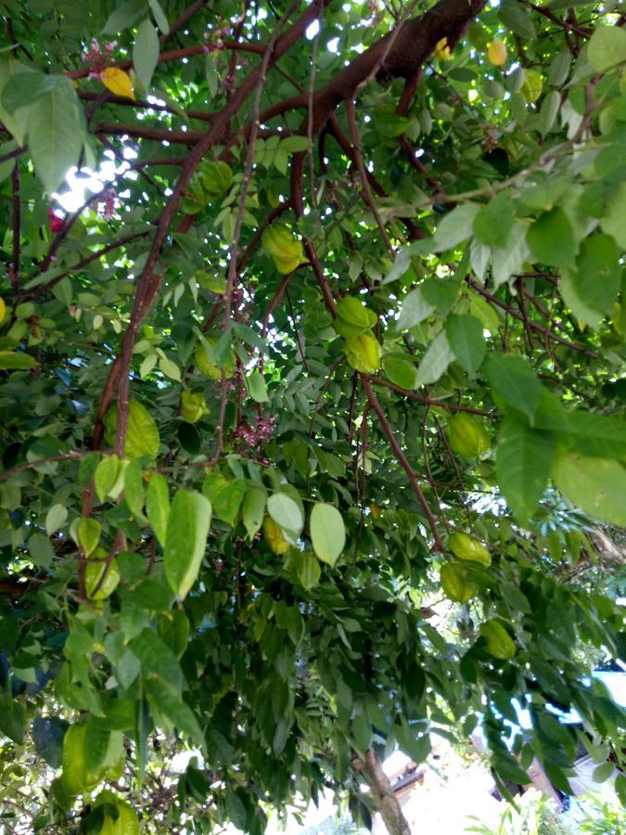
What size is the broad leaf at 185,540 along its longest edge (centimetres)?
9.4 cm
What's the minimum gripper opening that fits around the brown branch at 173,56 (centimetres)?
1.3 cm
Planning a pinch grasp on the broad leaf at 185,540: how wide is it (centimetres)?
3.6 cm
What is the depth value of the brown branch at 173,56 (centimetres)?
133.0 cm
